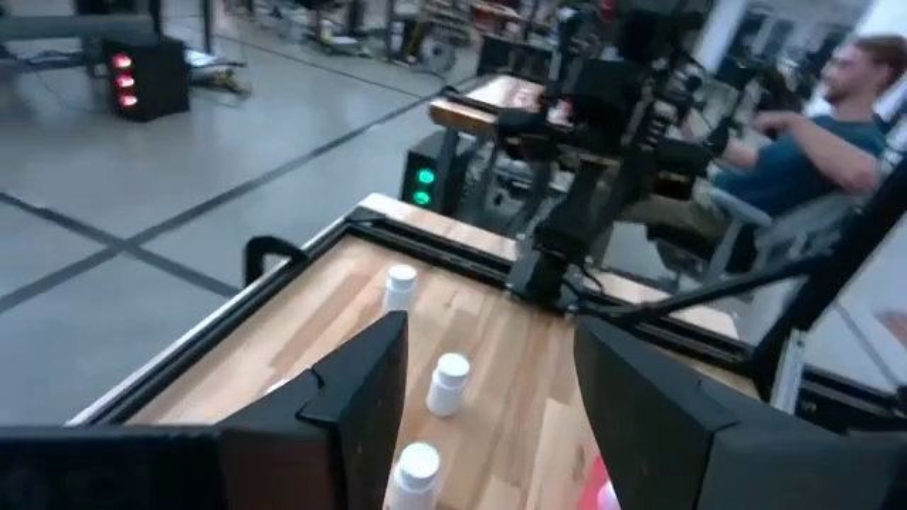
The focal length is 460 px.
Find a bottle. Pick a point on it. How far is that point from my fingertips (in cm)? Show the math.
Where the fingertips would meet: at (499, 339), depth ~ 11.0 cm
Bottle: at (451, 370), depth ~ 51.9 cm
Forward = object depth - fingertip depth = 51.9 - 11.0 = 40.9 cm
Right of the fingertips ~ -1.6 cm
Down from the fingertips ~ 10.7 cm
Total distance = sqrt(forward**2 + right**2 + down**2) = sqrt(40.9**2 + (-1.6)**2 + 10.7**2) = 42.3 cm
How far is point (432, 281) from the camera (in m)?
0.777
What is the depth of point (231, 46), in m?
4.637
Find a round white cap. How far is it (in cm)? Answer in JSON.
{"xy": [420, 459], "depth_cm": 41.7}
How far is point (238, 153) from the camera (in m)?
2.956
